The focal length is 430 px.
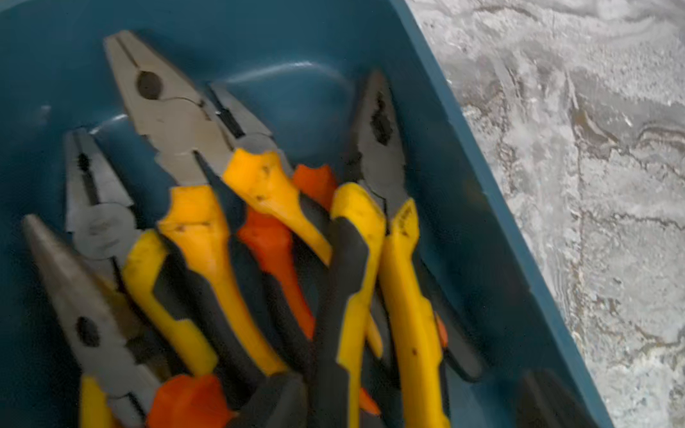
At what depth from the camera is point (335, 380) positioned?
0.138 metres

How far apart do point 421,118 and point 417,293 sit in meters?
0.061

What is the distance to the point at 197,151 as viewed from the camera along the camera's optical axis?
169mm

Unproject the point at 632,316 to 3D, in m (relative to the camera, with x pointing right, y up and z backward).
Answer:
(0.133, -0.044, -0.184)

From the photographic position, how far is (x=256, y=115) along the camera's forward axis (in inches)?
8.14

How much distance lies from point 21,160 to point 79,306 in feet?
0.210

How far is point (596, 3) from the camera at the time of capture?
8.94 inches

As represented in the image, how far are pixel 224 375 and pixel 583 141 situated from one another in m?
0.190

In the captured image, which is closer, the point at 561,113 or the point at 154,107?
the point at 154,107

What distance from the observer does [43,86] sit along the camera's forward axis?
0.590 ft

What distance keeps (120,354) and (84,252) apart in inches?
1.74

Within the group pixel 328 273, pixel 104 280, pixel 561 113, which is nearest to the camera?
pixel 328 273

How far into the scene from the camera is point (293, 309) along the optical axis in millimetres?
171

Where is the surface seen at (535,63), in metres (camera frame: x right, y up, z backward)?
(0.107, 0.078, -0.217)

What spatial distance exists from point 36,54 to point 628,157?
0.857 ft

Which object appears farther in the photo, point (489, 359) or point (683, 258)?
point (683, 258)

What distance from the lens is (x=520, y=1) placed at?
0.228 meters

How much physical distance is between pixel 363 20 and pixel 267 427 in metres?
0.144

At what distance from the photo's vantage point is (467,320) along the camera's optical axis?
0.173 m

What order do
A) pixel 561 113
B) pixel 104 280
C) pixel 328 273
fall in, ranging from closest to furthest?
pixel 328 273 → pixel 104 280 → pixel 561 113

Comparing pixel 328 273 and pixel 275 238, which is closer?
pixel 328 273

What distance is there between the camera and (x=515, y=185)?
7.89 inches

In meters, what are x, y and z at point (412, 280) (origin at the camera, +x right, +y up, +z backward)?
(0.026, -0.021, -0.156)
